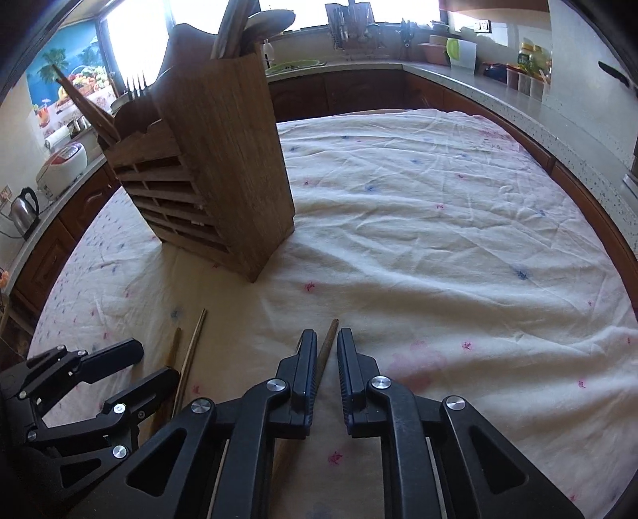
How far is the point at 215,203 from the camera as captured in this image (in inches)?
4.52

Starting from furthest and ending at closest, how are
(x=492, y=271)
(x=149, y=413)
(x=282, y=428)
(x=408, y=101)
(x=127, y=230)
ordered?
1. (x=408, y=101)
2. (x=127, y=230)
3. (x=492, y=271)
4. (x=149, y=413)
5. (x=282, y=428)

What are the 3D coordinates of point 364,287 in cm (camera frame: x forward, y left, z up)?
(14.4, -2.4, -0.8)

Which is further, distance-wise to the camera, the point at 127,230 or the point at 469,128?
the point at 469,128

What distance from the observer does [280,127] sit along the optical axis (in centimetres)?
34.0

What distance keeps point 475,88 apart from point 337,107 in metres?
0.761

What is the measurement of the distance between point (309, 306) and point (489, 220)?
0.156 metres

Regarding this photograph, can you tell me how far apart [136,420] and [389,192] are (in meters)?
0.240

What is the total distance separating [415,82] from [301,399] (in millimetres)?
1024

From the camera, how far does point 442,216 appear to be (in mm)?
172

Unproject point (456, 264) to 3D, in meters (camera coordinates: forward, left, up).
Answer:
(0.144, -0.086, 0.006)

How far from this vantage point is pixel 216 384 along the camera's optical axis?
0.118m

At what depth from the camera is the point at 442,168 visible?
0.215 m

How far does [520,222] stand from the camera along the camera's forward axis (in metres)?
0.157

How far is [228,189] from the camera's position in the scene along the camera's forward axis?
118mm

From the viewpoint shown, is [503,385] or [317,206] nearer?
[503,385]

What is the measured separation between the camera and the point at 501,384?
0.093 metres
